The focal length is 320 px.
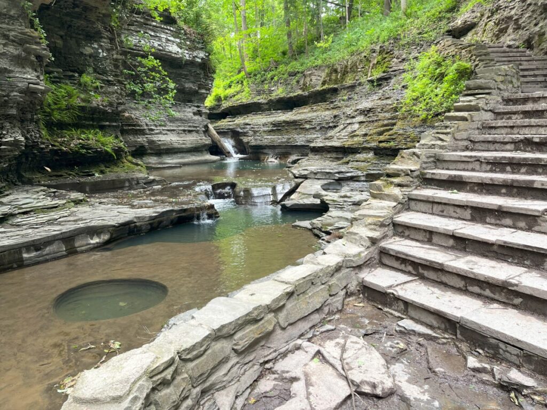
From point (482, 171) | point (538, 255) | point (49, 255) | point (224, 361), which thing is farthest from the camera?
point (49, 255)

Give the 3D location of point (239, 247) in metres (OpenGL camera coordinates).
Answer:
(-0.71, -0.89, -6.75)

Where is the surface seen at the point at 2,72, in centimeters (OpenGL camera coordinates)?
(-601, 294, -714)

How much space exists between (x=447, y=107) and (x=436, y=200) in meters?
6.02

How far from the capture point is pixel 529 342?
87.7 inches

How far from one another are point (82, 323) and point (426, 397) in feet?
13.0

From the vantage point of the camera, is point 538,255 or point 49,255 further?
point 49,255

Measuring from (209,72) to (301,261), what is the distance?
58.1 feet

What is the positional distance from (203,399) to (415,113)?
36.8 ft

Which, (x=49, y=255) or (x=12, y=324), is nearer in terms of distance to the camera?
(x=12, y=324)

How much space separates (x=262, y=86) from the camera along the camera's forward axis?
2419cm

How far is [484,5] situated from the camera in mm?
11297

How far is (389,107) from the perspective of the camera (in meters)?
13.1

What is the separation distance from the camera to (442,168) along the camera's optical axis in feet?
15.3

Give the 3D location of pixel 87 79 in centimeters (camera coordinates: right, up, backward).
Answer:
(-641, 433, -1109)

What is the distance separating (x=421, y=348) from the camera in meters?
2.66

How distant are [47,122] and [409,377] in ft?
38.2

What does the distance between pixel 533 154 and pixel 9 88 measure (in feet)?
32.5

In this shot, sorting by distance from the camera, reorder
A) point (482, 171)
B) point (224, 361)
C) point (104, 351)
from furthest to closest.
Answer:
point (482, 171) → point (104, 351) → point (224, 361)

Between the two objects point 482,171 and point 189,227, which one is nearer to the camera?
point 482,171

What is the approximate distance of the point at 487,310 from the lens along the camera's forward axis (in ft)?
8.67

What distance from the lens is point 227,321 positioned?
7.32 ft

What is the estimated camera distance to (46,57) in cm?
794
